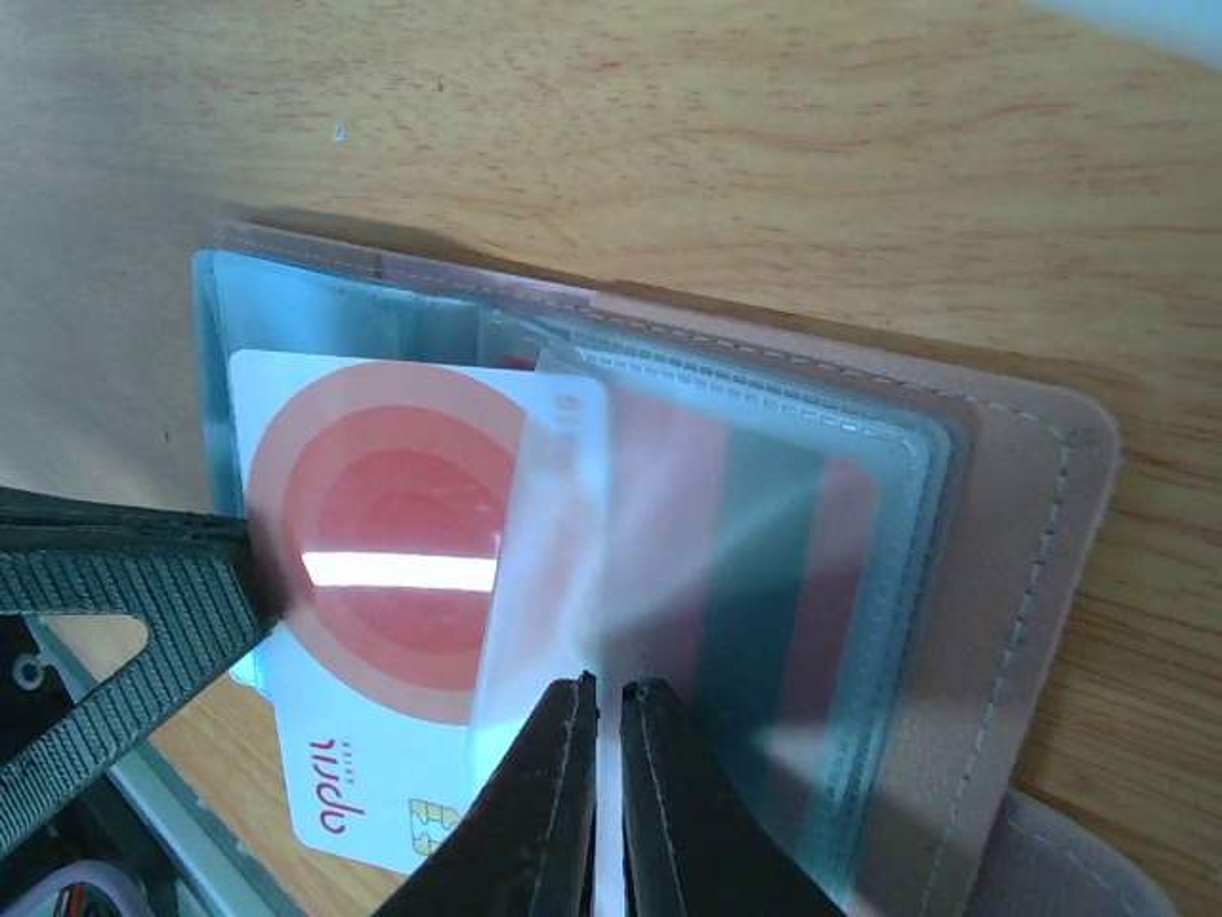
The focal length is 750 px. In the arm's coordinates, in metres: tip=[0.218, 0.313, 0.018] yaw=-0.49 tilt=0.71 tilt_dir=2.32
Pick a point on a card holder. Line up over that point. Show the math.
Card holder: pixel (1007, 482)
Going straight down, the gripper lands at: (621, 712)
Gap right in the image ≈ 0.040 m
Gap up in the image ≈ 0.036 m
Image right, in the arm's axes = (cos(yaw), sin(yaw)) = (cos(-0.49), sin(-0.49)) = (0.882, -0.471)
Image up, in the arm's axes = (-sin(yaw), cos(yaw)) = (0.471, 0.882)
Move = gap right × image right + gap up × image up = 0.040 × (0.882, -0.471) + 0.036 × (0.471, 0.882) = (0.052, 0.013) m
New position = tip + move = (0.218, 0.313) + (0.052, 0.013) = (0.270, 0.326) m
Distance to move = √(0.052² + 0.013²) = 0.054 m
Lined up to begin with (within 0.02 m)? 0.054 ≥ 0.02, so no
